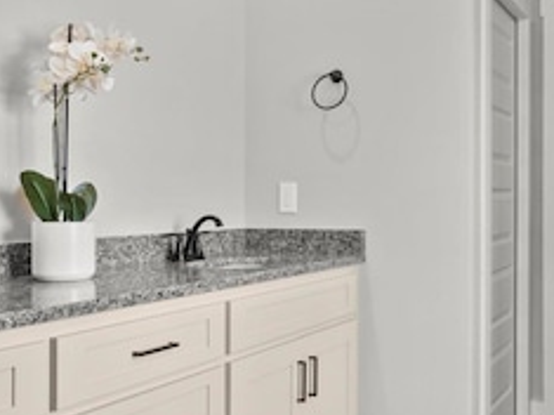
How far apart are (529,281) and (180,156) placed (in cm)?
185

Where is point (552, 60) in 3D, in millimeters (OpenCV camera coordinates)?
(1354, -722, 3757)

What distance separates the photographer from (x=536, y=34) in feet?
12.4

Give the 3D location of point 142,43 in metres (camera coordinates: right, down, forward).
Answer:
(-0.46, -0.57, 2.82)

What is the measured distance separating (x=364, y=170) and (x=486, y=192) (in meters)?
0.48

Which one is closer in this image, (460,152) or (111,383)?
(111,383)

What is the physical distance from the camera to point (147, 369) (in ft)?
6.41

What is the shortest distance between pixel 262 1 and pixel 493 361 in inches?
71.8

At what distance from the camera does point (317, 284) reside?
8.99ft

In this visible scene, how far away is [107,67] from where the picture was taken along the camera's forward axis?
229 cm

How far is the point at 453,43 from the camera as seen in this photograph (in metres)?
2.90

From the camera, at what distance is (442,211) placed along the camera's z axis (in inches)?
116

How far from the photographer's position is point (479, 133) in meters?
2.94

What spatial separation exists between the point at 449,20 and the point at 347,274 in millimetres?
1024

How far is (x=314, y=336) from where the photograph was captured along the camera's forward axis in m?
2.72

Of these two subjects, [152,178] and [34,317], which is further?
[152,178]

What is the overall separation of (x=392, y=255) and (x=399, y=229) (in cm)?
10

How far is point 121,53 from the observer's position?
7.62 ft

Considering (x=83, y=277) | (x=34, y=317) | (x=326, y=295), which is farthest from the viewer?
(x=326, y=295)

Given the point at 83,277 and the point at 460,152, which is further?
the point at 460,152

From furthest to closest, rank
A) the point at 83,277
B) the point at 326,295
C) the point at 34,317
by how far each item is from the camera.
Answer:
1. the point at 326,295
2. the point at 83,277
3. the point at 34,317

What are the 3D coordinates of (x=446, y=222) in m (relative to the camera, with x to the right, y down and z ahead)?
(0.64, 0.05, 2.94)

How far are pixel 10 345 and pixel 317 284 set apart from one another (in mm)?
1298
